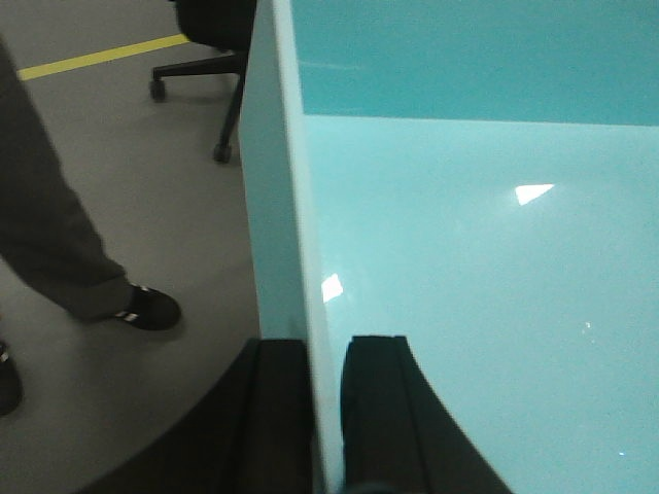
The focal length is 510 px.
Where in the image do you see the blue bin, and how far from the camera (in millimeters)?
(463, 258), 230 millimeters

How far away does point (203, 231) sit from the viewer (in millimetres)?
1430

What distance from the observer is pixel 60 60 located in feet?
5.53

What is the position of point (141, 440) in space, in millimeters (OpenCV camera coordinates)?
(-377, 456, 1100)

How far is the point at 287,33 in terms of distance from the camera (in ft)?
0.46

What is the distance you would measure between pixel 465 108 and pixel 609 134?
9.2 centimetres

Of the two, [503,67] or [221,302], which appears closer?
[503,67]

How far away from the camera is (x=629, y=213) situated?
0.27 meters

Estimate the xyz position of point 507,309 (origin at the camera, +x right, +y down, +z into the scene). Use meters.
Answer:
(0.084, 0.037, 0.229)

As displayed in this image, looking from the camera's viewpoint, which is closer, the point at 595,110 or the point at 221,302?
the point at 595,110

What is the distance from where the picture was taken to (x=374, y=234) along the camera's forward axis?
22.9cm

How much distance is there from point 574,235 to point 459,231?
61 millimetres

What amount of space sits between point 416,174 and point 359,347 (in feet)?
0.50

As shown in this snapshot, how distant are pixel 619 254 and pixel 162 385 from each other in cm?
110.2

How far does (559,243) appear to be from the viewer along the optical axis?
245 mm

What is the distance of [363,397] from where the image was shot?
0.282 ft

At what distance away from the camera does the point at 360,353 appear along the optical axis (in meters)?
0.10
